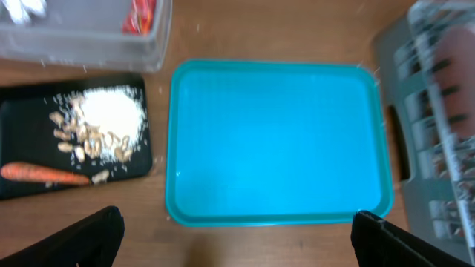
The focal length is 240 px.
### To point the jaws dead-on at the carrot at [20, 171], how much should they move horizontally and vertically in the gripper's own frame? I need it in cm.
34.6 left and 14.7 down

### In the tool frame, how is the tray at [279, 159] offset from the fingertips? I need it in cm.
7.6 right, 16.8 down and 31.5 forward

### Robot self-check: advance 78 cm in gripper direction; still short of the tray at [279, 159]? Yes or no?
No.

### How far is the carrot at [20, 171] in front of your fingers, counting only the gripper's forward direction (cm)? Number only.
24.2

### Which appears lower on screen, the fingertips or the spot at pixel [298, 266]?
The spot at pixel [298, 266].

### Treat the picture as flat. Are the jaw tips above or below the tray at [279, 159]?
Below.

